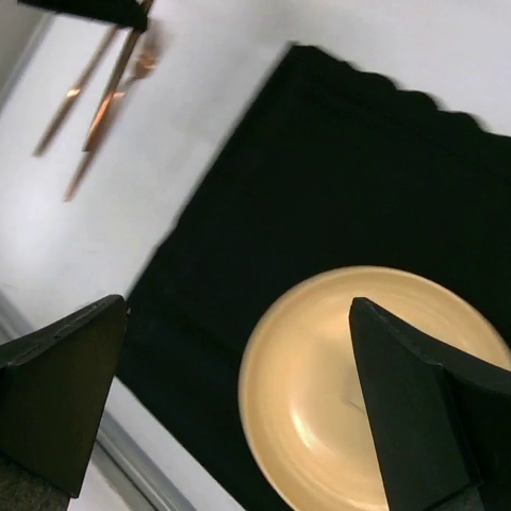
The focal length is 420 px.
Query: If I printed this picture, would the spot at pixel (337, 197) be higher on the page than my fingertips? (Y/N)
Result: Y.
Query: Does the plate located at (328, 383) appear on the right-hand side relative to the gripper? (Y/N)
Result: Y
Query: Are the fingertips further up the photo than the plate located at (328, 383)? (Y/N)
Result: Y.
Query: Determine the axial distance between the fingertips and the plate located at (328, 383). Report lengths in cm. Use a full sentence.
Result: The fingertips would draw level with the plate located at (328, 383) after a forward move of 5.5 cm.
